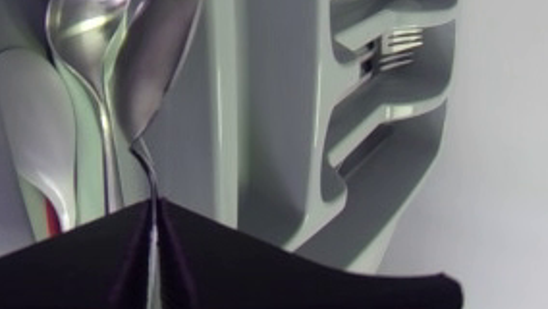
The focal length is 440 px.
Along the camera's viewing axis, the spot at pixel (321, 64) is 15.7 cm out.
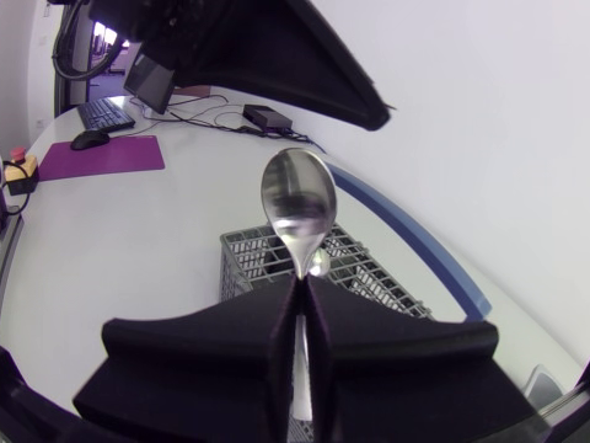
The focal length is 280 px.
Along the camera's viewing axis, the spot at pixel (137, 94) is 92.3 cm out.
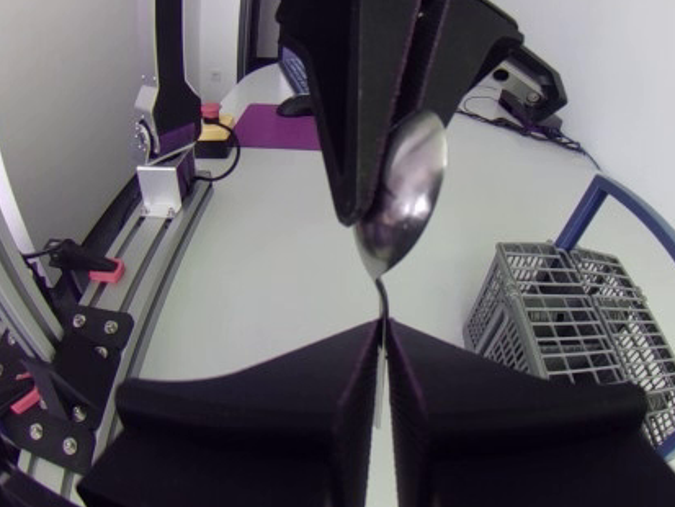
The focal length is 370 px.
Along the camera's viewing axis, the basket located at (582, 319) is 23.6 cm out.
